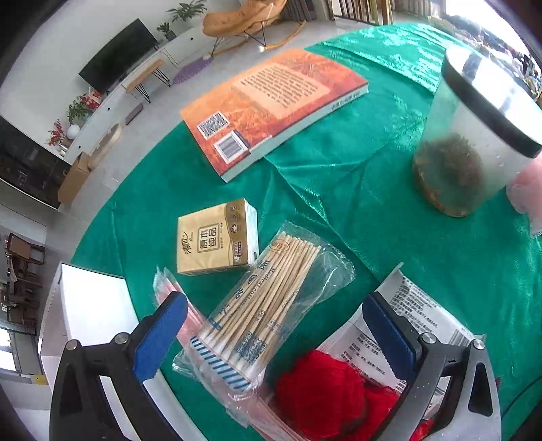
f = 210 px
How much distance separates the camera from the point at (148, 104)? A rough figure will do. It's about 1537 mm away.
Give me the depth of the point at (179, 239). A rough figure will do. I'd estimate 177 mm.
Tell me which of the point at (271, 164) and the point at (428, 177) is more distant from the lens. The more distant is the point at (271, 164).
